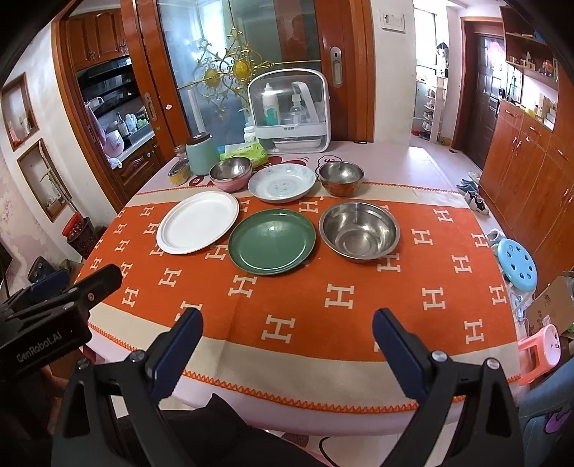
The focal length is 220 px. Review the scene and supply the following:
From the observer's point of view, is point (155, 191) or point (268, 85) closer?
point (268, 85)

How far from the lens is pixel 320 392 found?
0.831 ft

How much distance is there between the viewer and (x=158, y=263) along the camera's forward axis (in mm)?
449

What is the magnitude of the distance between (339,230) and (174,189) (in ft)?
1.887

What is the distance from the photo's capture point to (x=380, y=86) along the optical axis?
572mm

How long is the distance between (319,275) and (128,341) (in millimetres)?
402

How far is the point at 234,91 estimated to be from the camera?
0.695 metres

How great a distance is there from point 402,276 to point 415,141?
119.12 inches

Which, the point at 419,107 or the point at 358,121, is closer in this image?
the point at 358,121

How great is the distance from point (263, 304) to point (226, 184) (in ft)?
1.124

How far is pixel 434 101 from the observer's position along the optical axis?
201.7 centimetres

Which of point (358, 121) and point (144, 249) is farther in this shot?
point (358, 121)

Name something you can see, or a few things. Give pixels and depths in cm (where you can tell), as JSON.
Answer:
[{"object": "pink stool", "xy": [539, 354]}, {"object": "wide steel bowl", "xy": [359, 230], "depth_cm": 43.5}, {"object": "green plate", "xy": [272, 241], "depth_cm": 44.3}, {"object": "patterned white dish", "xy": [282, 182], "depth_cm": 58.4}, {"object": "large white plate", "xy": [197, 222], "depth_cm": 52.5}, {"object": "small steel bowl", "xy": [340, 177]}]

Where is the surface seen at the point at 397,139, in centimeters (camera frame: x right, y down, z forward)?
(43.6, -43.2, 71.8)

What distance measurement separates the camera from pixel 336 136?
2.530ft

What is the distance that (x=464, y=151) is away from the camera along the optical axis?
2.218 meters

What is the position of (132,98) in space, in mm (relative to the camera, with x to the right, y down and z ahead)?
(-1691, -1624, 1516)

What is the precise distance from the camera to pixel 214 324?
0.340m
